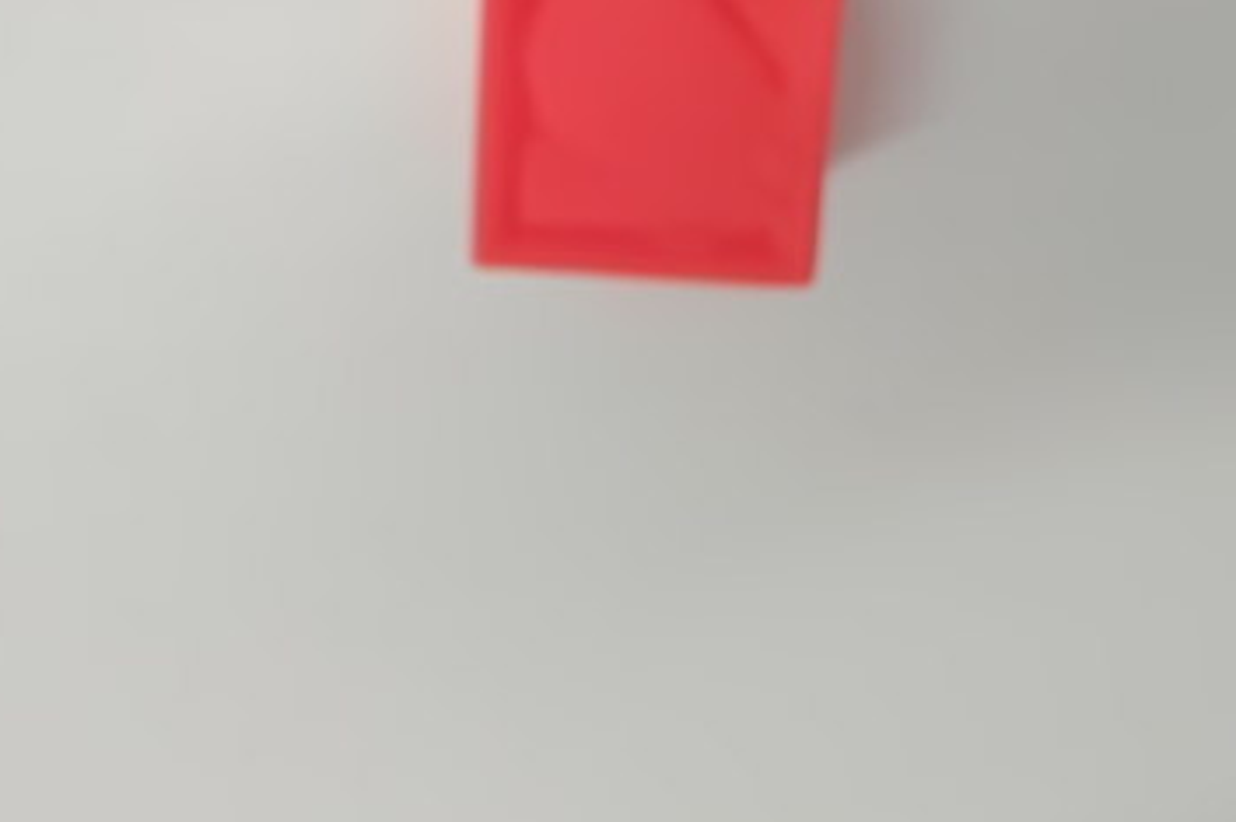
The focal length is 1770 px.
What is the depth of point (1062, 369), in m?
0.34
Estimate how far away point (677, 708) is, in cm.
36.1
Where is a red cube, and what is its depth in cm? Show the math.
Position in the image: (663, 33)
Edge pixels: (486, 74), (831, 98)
Apparent size = sqrt((831 - 486)^2 + (98 - 74)^2) = 346 px
True size ≈ 5.3 cm
Distance = focal length * true size / apparent size = 1770 * 5.3 / 346 = 27.1 cm
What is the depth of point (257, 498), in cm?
34.8
